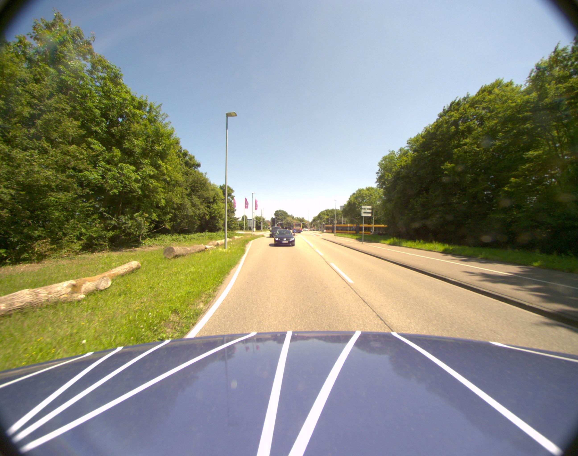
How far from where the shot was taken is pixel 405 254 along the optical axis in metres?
13.8

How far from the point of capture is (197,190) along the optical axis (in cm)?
2293

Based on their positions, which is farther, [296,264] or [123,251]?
[123,251]

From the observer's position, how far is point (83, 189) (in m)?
12.5

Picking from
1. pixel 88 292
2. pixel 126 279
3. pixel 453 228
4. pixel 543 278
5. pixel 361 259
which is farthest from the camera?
pixel 453 228

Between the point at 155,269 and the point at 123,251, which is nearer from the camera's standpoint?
the point at 155,269

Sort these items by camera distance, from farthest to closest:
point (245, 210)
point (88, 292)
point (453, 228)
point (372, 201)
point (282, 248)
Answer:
point (372, 201) → point (245, 210) → point (453, 228) → point (282, 248) → point (88, 292)

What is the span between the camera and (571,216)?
1087 cm

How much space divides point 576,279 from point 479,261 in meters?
3.52

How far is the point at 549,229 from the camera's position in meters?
13.3

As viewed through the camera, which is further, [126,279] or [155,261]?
[155,261]

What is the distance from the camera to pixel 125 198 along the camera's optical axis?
41.7 feet

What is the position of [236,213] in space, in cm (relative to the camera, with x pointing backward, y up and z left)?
(-3640, 293, 963)

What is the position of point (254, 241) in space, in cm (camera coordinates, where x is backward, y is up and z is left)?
(-2510, -136, 444)

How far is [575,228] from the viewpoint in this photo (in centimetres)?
1023

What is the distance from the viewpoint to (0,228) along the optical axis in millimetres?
7231

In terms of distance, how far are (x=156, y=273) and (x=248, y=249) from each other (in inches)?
365

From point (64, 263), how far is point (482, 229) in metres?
27.4

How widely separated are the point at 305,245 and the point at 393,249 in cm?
774

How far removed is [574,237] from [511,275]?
860 cm

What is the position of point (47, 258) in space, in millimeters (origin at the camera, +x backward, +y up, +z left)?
(-7672, -1071, 9175)

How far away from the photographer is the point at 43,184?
6982 mm

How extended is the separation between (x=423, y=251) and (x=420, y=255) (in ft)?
6.33
